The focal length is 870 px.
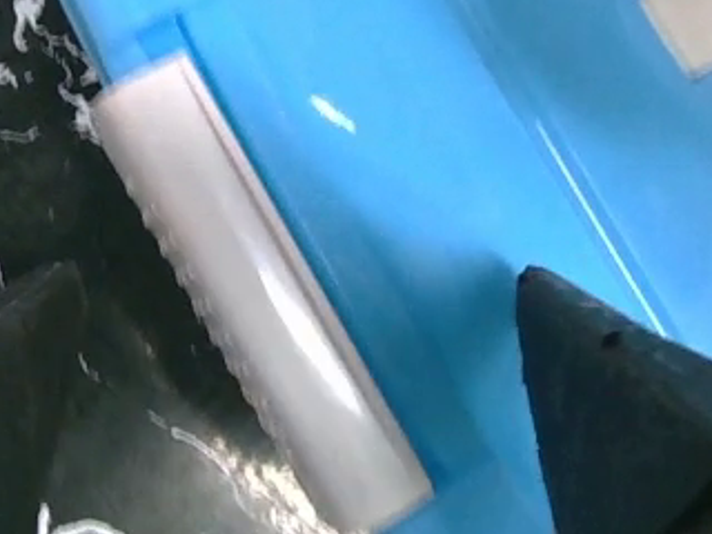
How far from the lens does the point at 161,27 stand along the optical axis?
0.136m

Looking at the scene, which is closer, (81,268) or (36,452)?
(36,452)

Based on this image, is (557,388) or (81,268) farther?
(81,268)

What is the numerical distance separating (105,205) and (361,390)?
198mm

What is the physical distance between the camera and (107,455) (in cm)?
30.6

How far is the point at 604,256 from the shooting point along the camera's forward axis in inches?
6.27

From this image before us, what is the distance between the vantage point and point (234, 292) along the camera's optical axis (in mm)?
137

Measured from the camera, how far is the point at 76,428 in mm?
303

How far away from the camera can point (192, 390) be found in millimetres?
315

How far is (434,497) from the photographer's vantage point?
14.4cm

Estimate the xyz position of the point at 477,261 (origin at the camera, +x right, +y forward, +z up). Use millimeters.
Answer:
(21, 152, 1)

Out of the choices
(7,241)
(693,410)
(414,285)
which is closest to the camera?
(693,410)

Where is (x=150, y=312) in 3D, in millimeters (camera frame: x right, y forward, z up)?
(-74, 312, -16)

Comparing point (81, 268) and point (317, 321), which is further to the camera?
point (81, 268)

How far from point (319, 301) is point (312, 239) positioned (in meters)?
0.010

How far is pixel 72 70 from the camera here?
0.309m

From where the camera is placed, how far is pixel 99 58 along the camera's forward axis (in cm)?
13.6

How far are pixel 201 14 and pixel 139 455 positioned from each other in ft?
0.683

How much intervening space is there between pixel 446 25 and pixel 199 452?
0.207m

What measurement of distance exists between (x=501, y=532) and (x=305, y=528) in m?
0.188

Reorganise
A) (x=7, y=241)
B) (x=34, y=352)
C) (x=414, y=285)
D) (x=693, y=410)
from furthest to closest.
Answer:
(x=7, y=241), (x=414, y=285), (x=34, y=352), (x=693, y=410)

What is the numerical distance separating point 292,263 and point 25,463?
4.8 centimetres

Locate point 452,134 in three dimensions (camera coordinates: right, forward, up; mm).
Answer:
(17, 153, 23)
